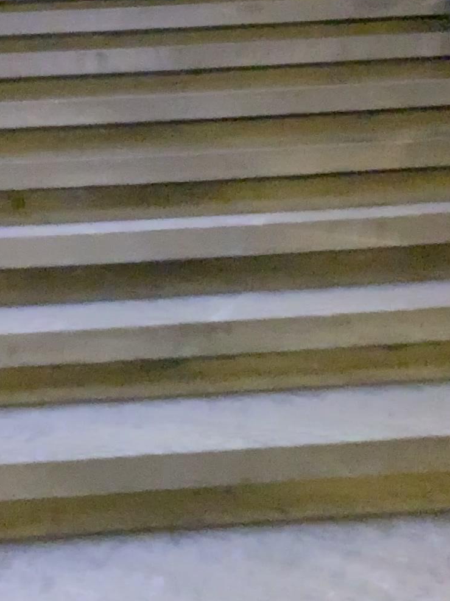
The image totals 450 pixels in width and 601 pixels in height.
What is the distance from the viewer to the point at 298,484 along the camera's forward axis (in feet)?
5.39

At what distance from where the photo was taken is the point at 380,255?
2.32 m

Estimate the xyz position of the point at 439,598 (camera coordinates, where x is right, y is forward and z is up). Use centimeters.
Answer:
(30, 134, -41)

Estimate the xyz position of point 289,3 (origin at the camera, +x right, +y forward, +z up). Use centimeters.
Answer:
(21, 338, 98)

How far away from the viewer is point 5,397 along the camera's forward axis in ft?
6.14

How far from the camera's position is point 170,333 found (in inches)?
74.3

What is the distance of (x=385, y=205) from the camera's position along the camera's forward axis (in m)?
2.46

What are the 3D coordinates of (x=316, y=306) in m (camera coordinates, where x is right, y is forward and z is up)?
(0.18, 1.91, -0.01)

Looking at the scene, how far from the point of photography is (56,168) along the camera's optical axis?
8.10 ft

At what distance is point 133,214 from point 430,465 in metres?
1.12

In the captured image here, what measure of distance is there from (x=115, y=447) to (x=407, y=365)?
64 centimetres

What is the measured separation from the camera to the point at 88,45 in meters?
3.17

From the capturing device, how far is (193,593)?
139cm

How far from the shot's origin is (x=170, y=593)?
4.56 feet

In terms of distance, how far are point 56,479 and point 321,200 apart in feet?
3.92

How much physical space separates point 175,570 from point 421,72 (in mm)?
1918
